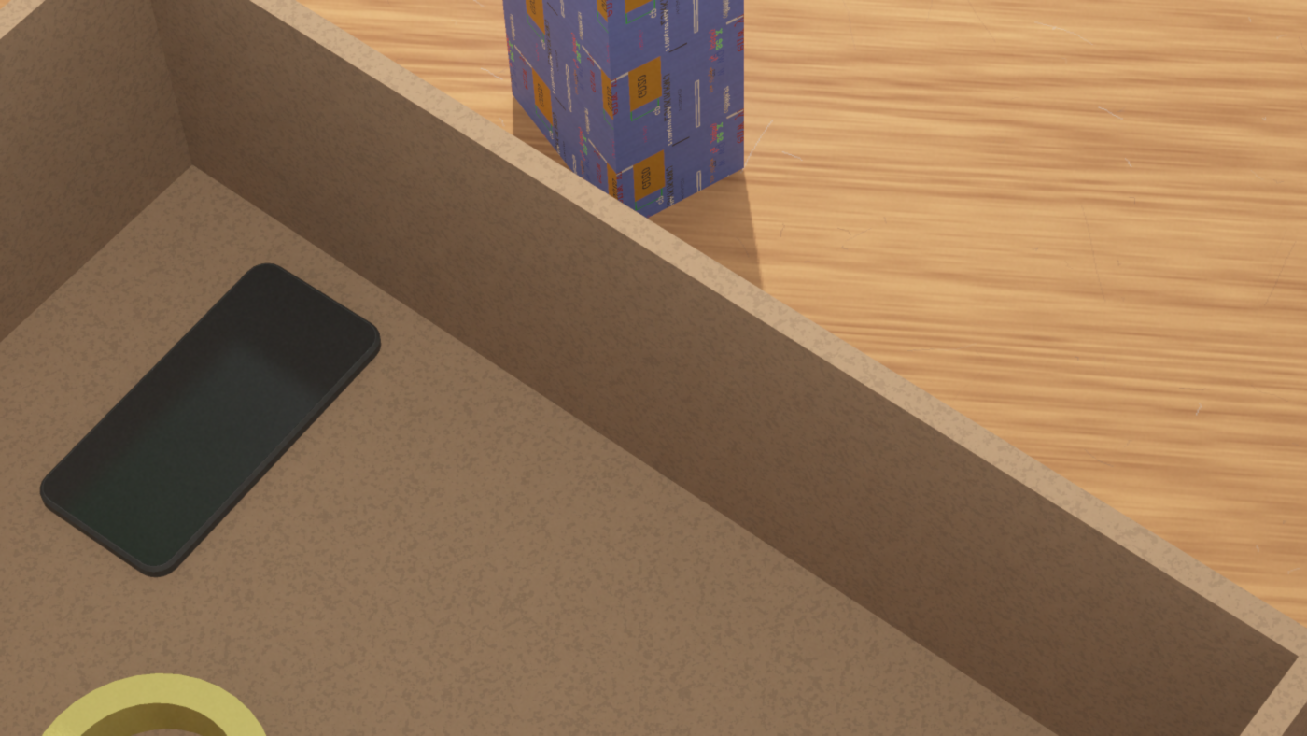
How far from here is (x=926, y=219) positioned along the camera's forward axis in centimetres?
135.9

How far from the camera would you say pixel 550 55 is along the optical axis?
4.342 feet

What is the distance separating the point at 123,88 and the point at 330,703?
296mm

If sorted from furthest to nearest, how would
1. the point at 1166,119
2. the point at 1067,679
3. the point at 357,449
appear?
the point at 1166,119 → the point at 357,449 → the point at 1067,679

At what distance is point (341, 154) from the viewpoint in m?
1.267

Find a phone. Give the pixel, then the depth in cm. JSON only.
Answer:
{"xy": [210, 419], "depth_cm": 129.4}

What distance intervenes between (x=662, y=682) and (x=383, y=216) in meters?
0.241

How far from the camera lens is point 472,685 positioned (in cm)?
122.7

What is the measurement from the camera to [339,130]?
1.251 m

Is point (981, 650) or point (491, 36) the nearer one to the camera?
point (981, 650)

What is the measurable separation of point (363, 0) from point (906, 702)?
46.4cm

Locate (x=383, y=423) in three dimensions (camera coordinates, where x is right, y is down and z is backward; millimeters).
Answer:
(-121, 25, -1300)

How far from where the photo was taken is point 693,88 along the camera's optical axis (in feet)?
4.280

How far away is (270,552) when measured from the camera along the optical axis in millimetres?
1265

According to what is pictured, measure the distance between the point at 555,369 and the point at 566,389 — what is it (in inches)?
0.47

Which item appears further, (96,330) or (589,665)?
(96,330)

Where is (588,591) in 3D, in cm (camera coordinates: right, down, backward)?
(-2.8, 9.6, -125.0)

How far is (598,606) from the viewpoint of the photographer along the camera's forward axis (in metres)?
1.246
